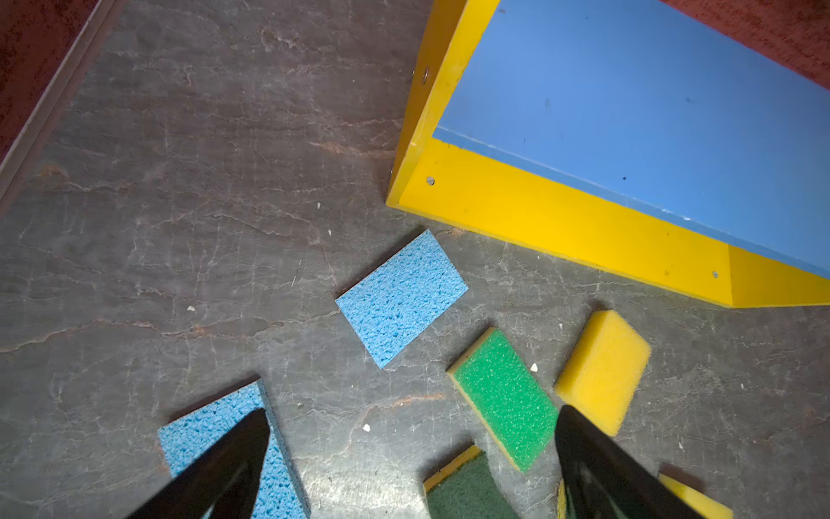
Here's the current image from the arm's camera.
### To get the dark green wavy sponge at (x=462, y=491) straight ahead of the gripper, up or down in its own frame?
Down.

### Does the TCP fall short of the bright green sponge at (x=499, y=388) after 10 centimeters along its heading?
Yes.

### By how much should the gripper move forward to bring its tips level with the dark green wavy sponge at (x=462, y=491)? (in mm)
85 millimeters.

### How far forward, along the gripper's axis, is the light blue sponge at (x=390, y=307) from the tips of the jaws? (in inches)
6.9 inches.

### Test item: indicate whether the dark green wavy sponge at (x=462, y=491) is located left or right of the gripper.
Right.

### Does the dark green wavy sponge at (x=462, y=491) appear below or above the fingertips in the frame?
Below.

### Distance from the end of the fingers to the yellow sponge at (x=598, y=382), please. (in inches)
12.1 inches.

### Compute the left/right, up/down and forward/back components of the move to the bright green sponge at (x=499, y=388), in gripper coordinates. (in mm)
89 millimeters to the right / 156 millimeters down / 145 millimeters forward.

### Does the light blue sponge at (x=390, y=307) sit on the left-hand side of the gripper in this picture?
Yes.

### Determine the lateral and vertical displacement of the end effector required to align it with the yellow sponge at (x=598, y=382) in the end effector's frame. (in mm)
202 millimeters to the right / 168 millimeters down.

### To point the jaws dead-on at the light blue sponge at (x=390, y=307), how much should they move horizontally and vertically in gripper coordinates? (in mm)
21 millimeters to the left / 85 millimeters down.

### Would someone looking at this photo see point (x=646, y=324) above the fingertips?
Yes.

